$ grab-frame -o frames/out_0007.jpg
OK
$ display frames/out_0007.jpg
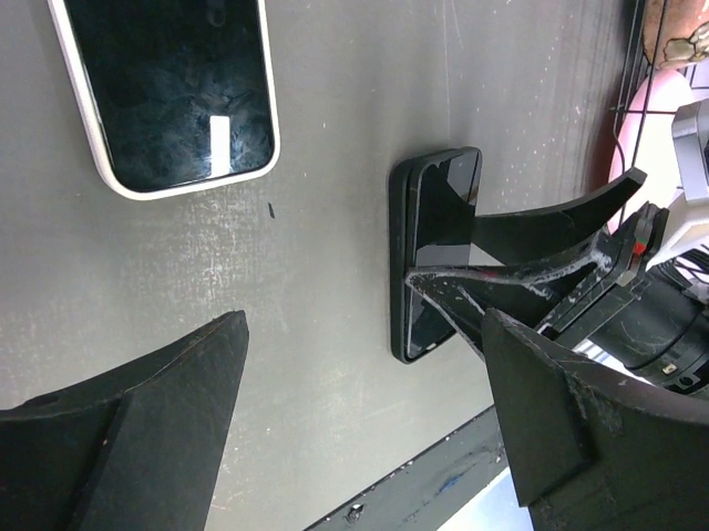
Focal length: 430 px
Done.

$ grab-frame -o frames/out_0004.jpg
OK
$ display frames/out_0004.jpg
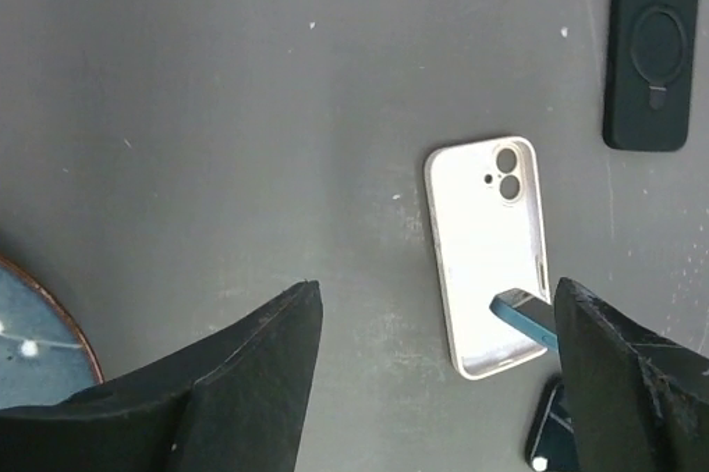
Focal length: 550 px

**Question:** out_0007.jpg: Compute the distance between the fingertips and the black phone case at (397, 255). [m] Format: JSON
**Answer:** {"value_m": 0.14}

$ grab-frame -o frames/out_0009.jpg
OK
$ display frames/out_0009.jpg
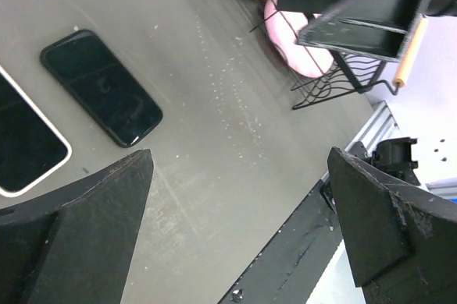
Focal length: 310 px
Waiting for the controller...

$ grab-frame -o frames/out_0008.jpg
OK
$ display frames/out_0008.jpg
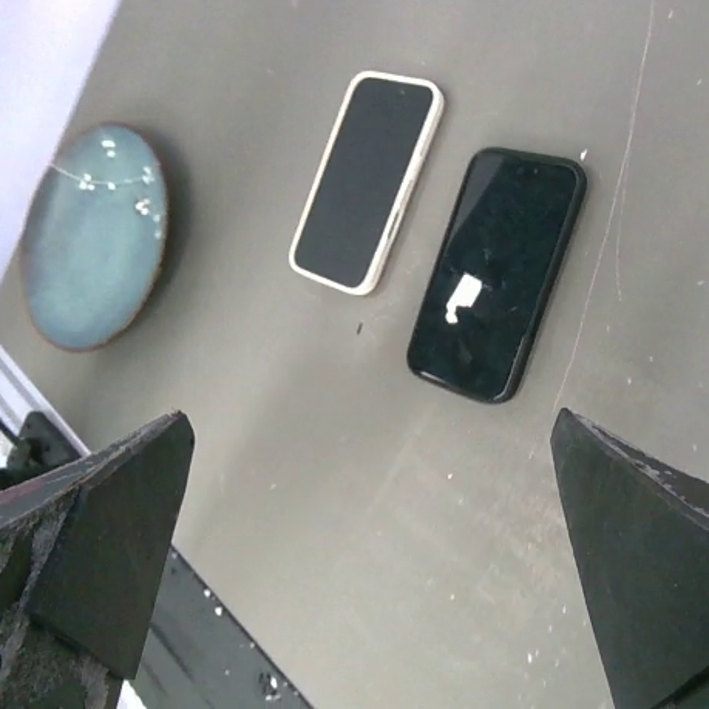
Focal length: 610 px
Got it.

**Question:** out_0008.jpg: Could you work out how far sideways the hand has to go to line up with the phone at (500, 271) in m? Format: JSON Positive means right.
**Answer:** {"right_m": 0.07}

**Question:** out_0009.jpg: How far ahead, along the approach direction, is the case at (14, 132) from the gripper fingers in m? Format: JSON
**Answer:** {"value_m": 0.10}

